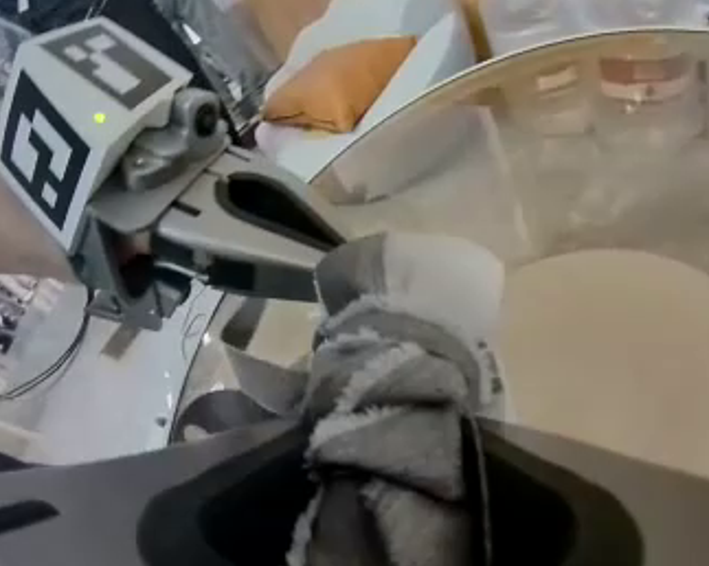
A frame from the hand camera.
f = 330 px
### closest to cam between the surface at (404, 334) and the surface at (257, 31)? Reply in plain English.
Between the surface at (404, 334) and the surface at (257, 31), the lens is nearest to the surface at (404, 334).

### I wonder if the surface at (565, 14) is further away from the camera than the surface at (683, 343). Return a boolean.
true

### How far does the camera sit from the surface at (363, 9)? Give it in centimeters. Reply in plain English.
The estimated depth of the surface at (363, 9) from the camera is 90.0 cm.

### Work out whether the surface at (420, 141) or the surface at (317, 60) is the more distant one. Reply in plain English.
From the camera's viewpoint, the farther of the surface at (420, 141) and the surface at (317, 60) is the surface at (317, 60).

